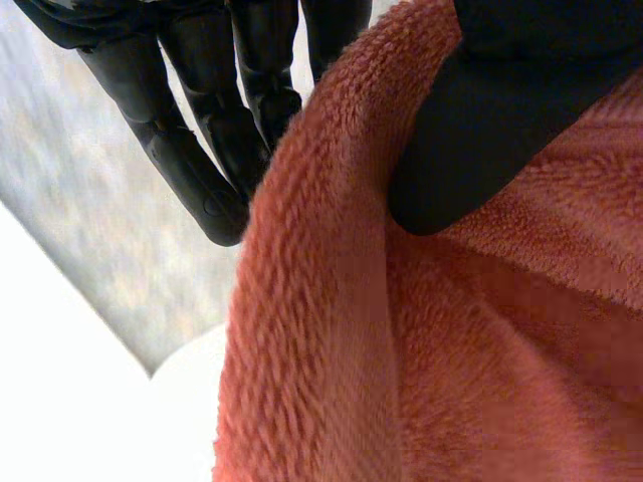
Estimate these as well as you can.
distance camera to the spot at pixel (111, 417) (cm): 46.9
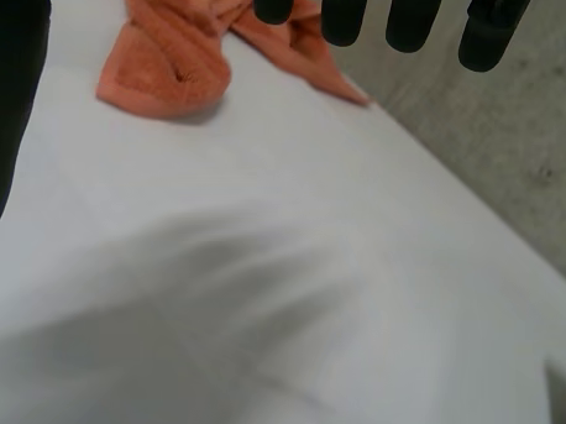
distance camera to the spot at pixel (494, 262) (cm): 49.0
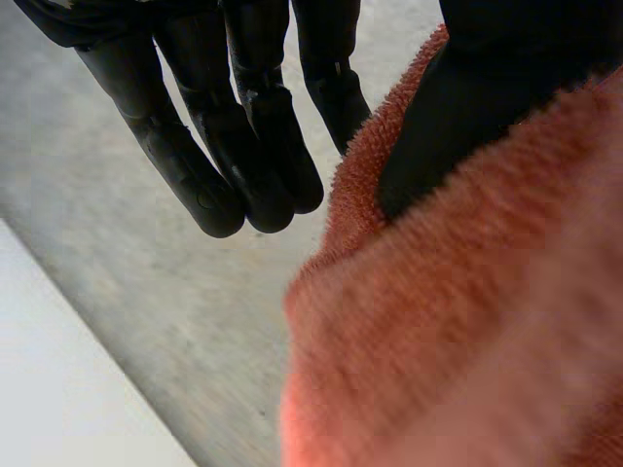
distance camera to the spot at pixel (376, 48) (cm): 66.8
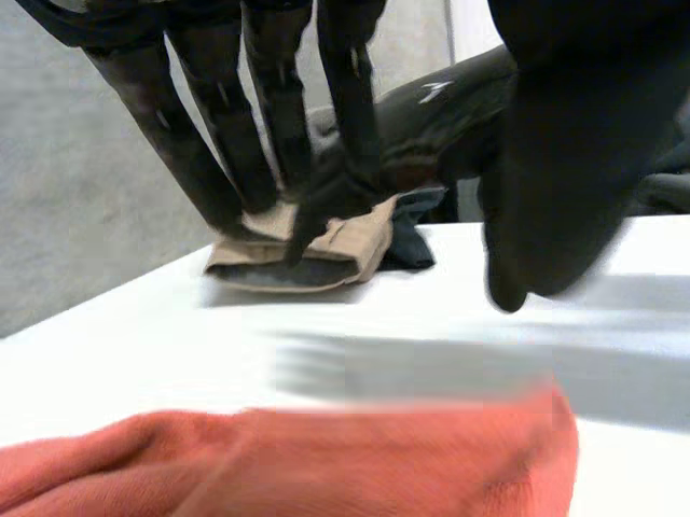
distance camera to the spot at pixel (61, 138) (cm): 60.9
